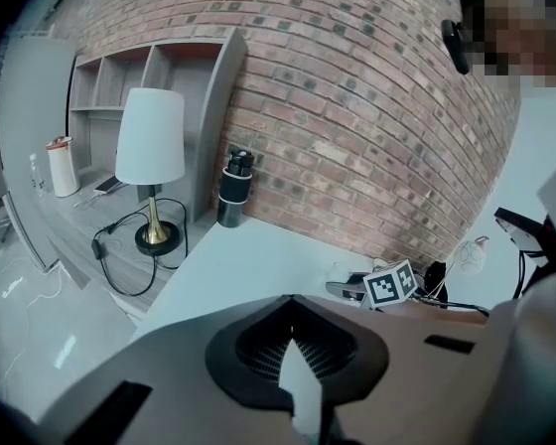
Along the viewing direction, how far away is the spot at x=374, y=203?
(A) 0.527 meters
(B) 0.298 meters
(A) 0.527 meters
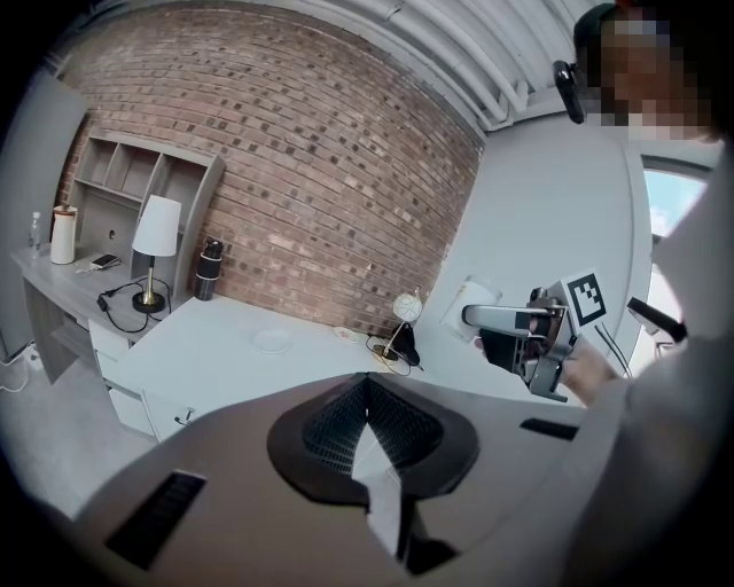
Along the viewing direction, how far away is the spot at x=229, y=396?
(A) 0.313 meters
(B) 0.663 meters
(A) 0.313 meters
